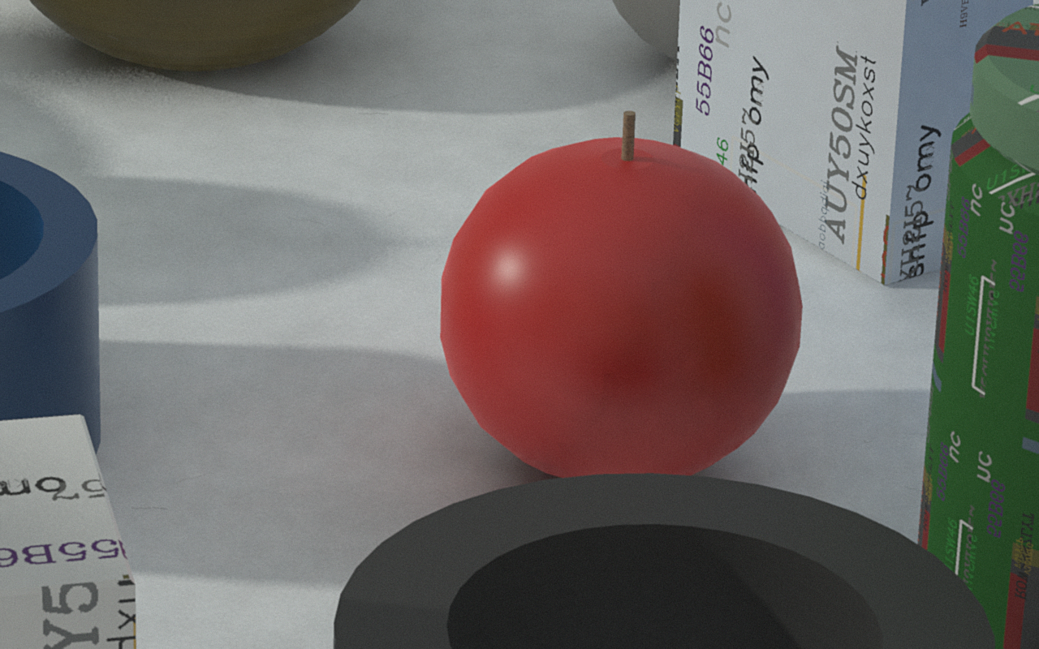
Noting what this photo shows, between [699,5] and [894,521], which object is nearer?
[894,521]

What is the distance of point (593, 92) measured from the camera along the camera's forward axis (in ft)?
3.487

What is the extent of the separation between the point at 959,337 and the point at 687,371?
77 mm

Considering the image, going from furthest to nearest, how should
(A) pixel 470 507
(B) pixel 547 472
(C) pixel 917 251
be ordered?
(C) pixel 917 251 > (B) pixel 547 472 > (A) pixel 470 507

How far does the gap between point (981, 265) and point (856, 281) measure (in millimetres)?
202

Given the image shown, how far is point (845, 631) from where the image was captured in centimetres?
74.7

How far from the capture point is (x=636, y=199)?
84.1 centimetres

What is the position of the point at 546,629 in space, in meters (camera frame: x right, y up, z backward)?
(0.005, -0.056, -0.764)

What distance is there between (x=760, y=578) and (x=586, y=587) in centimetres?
3.2

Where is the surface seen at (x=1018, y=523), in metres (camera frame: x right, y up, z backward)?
(0.093, -0.037, -0.777)

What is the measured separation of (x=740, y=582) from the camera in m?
0.762

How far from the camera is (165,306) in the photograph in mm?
944

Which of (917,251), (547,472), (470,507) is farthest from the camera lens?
(917,251)

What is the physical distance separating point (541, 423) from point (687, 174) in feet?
0.195

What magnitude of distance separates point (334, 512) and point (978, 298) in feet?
0.523

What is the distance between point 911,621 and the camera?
731 millimetres

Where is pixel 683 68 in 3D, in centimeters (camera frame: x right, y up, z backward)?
(4.0, 6.2, -101.0)

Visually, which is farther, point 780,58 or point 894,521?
point 780,58

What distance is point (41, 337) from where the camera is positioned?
2.763 feet

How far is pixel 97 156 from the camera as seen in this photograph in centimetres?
101.7

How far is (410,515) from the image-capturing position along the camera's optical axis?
2.821 ft

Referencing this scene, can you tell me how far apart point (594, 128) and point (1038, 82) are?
29.8 centimetres
